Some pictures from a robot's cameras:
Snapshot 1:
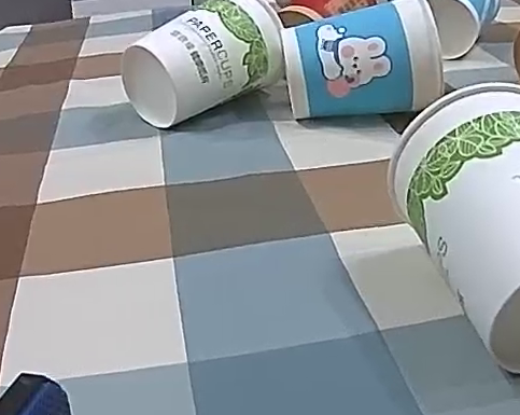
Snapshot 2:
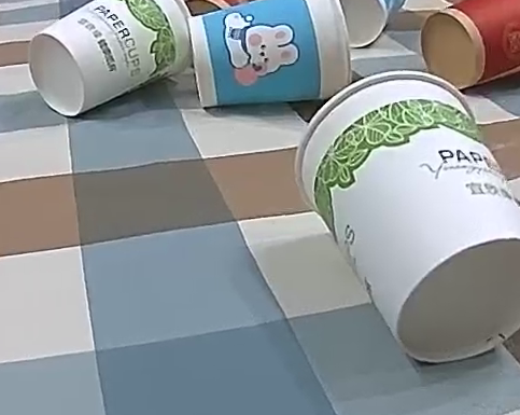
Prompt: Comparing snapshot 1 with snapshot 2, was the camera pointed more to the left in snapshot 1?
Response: yes

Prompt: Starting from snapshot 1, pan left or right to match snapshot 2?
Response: right

